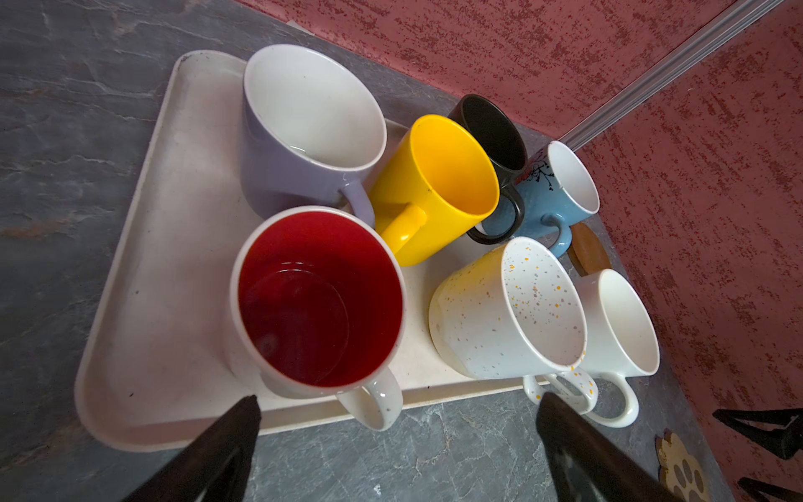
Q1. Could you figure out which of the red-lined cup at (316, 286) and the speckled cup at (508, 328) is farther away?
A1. the red-lined cup

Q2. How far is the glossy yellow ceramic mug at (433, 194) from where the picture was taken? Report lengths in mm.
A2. ~176 millimetres

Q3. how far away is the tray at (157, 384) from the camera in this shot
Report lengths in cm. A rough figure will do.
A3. ~15 centimetres

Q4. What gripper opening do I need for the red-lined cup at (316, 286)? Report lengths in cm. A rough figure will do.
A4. ~8 centimetres

